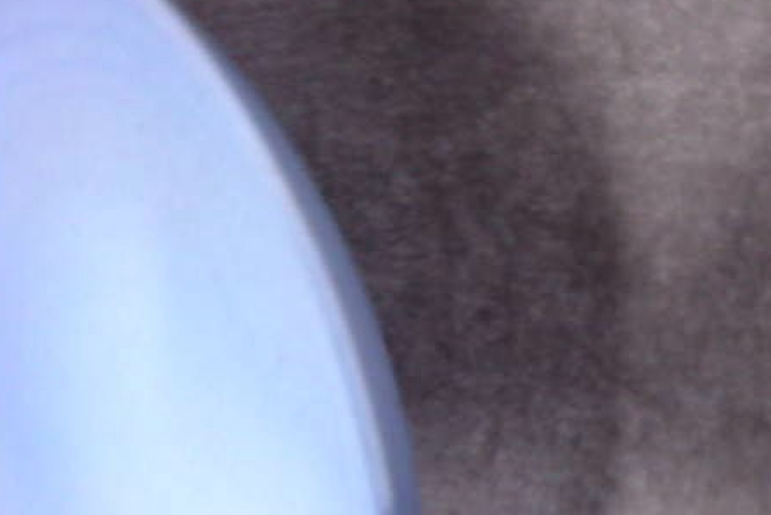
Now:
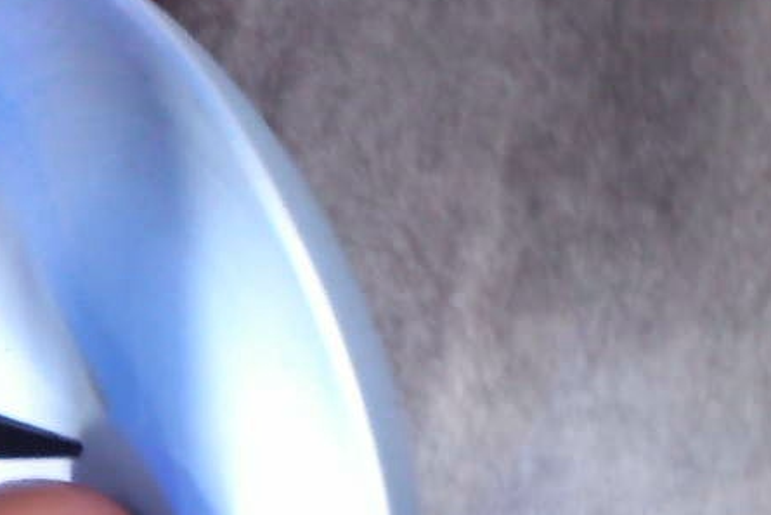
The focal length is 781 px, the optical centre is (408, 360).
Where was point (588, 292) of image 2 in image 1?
hidden
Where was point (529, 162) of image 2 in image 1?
hidden
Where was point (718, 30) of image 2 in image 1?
[417, 154]
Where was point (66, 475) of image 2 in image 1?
out of view
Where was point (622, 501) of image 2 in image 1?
out of view
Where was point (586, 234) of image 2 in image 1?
hidden
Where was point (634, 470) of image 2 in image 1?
out of view
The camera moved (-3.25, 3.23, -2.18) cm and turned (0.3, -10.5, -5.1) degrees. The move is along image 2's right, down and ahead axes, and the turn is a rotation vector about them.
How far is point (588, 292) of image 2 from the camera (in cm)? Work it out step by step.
Match in image 1: hidden, so can't triangulate
Depth: about 18.6 cm
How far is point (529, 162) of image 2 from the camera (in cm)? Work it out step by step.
Match in image 1: hidden, so can't triangulate
Depth: about 19.3 cm
